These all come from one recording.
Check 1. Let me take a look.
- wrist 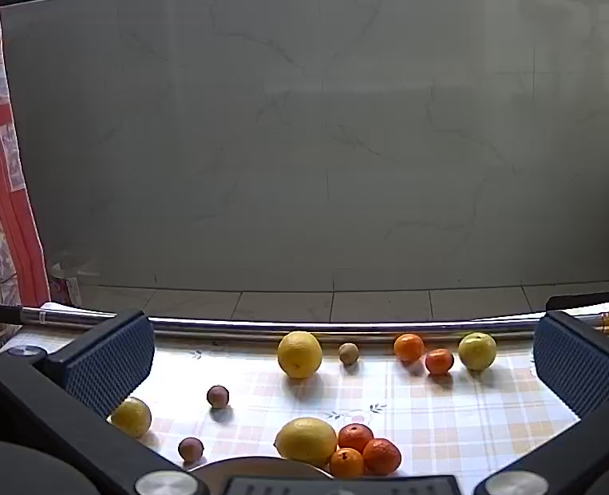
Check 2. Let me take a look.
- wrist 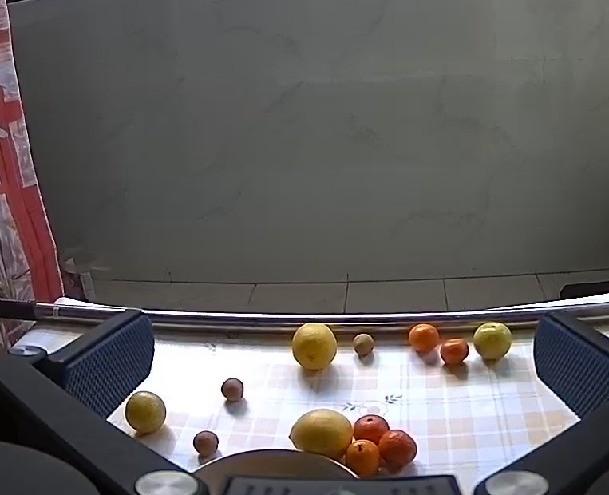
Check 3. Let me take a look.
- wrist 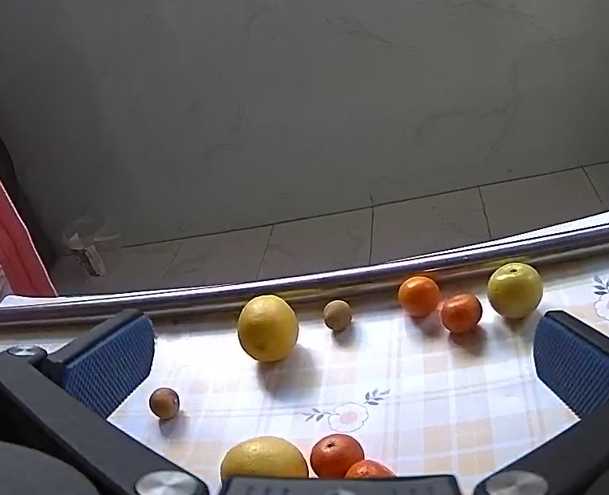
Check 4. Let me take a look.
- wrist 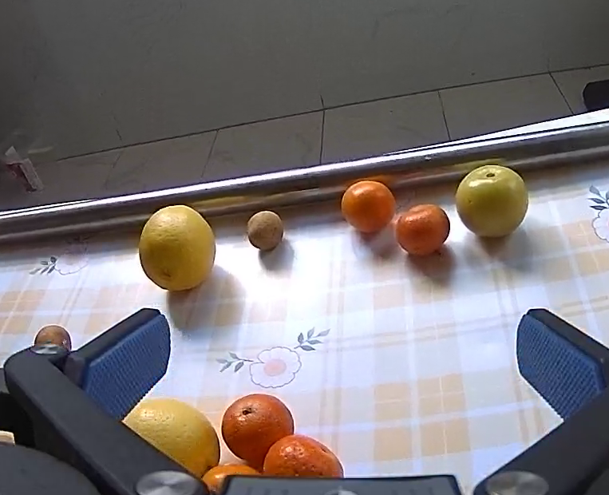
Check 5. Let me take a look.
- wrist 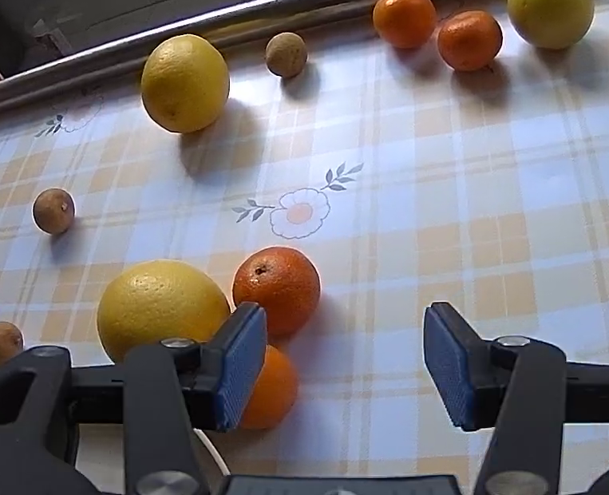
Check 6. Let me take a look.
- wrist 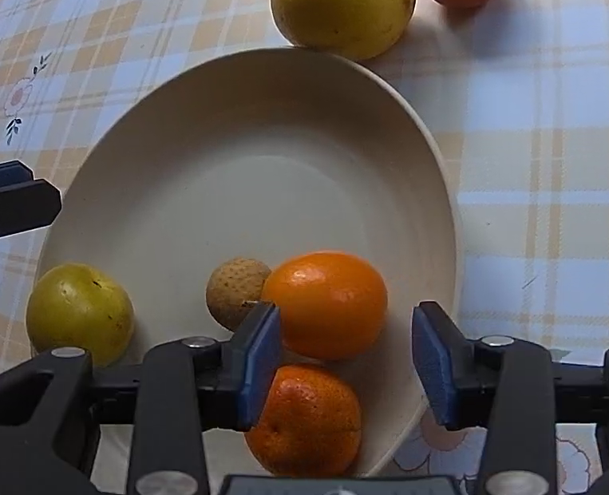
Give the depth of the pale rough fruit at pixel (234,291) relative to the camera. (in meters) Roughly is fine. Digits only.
0.2

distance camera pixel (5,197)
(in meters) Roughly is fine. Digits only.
0.2

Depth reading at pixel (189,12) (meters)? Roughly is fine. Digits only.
0.3

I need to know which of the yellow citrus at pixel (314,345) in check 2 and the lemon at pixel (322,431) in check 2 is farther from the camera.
yellow citrus

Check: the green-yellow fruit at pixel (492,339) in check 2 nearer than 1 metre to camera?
yes

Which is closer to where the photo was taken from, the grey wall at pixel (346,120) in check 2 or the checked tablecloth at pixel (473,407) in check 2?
checked tablecloth

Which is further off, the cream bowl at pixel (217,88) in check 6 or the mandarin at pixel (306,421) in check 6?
cream bowl

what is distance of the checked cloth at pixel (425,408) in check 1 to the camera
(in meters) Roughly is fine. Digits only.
0.7

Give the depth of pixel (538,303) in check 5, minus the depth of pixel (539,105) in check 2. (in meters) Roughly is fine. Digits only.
-1.3

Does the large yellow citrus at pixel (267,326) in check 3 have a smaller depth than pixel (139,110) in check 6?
no

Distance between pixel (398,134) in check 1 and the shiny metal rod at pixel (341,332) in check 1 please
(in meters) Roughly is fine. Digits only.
1.0

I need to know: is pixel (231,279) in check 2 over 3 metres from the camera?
no

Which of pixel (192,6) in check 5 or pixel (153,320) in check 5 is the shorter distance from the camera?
pixel (153,320) in check 5

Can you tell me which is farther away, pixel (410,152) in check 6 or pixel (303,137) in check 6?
pixel (303,137) in check 6

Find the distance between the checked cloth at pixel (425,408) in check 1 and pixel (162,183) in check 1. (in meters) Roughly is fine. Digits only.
1.4

